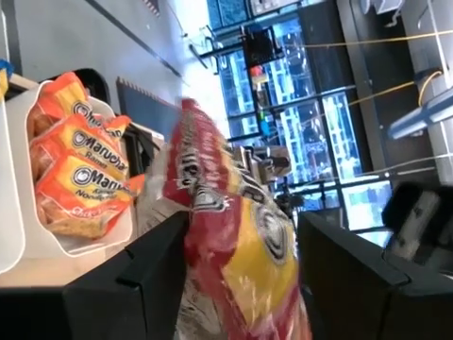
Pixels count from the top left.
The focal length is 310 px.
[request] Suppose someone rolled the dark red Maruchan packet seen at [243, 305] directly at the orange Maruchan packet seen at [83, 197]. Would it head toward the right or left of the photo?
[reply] left
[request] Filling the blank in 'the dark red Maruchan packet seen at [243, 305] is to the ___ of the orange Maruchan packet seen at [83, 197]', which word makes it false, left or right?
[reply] left
